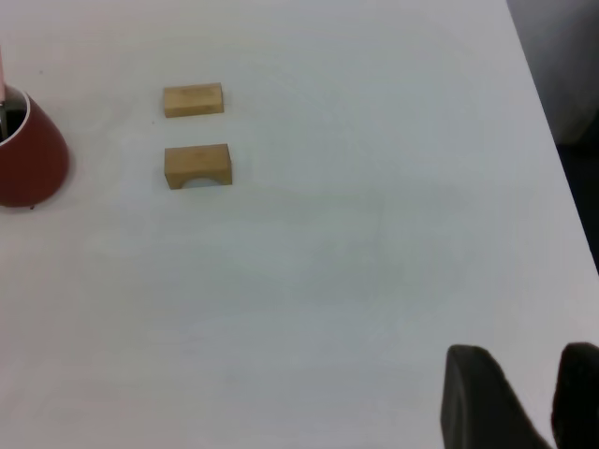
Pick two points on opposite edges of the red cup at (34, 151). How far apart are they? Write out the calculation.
Physical span ≈ 10.3 cm
Edges: (34, 102), (34, 205)
Span in pixels = 205 - 102 = 103 px
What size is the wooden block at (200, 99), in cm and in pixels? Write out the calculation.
Physical span ≈ 6.4 cm
Edges: (164, 103), (221, 98)
Span in pixels = √((221 - 164)² + (103 - 98)²) = 57 px
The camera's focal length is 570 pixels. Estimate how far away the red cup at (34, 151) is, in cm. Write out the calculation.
Depth = focal length × physical span / span in pixels = 570 × 10.3 / 103 = 57.0 cm
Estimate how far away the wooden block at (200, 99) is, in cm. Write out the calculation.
Depth = focal length × physical span / span in pixels = 570 × 6.4 / 57 = 64.0 cm
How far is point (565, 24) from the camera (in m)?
1.022
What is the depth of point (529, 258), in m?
0.554
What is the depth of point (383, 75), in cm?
67.0
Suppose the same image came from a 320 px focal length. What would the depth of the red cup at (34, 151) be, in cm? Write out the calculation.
Depth = focal length × physical span / span in pixels = 320 × 10.3 / 103 = 32.0 cm
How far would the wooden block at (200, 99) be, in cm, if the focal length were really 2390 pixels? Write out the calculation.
Depth = focal length × physical span / span in pixels = 2390 × 6.4 / 57 = 268.4 cm
